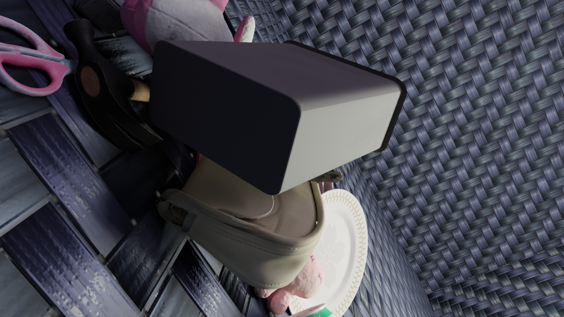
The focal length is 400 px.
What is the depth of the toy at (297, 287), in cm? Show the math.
Endpoints: (258, 297), (318, 261)
Actual span: about 9.9 cm
Apparent span = sqrt((318 - 258)^2 + (297 - 261)^2) = 70 px
Depth = focal length * actual span / apparent span = 400 * 9.9 / 70 = 56.6 cm
